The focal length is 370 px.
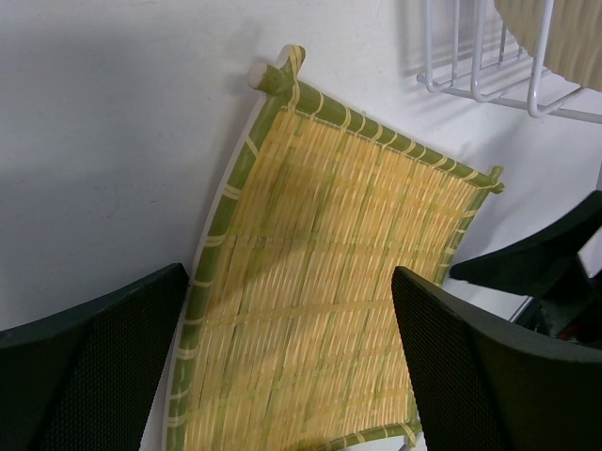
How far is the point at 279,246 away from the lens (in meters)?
0.170

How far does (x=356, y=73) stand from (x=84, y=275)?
148 millimetres

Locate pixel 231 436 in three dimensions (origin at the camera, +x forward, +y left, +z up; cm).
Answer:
(17.9, 3.3, -10.3)

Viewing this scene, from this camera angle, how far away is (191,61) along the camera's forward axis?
0.128 m

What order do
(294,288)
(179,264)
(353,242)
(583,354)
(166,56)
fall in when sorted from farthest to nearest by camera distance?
1. (353,242)
2. (294,288)
3. (179,264)
4. (166,56)
5. (583,354)

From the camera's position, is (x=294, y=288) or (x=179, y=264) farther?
(x=294, y=288)

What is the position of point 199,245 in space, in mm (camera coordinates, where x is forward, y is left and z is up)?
(149, 40, -7)

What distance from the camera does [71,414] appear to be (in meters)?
0.079

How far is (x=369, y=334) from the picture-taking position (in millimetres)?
242

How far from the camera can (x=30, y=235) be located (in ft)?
0.363

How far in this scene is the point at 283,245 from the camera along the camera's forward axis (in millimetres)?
171

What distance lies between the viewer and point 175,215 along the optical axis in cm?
14.0

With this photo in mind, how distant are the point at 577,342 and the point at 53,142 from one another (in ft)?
1.051

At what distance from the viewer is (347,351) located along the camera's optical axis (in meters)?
0.231

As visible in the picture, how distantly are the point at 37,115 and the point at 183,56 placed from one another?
0.161ft

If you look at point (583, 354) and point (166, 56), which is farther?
point (166, 56)

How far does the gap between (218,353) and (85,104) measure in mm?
110

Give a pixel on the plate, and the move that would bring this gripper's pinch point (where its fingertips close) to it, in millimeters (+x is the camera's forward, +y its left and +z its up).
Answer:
(288, 281), offset (31, 0, -8)
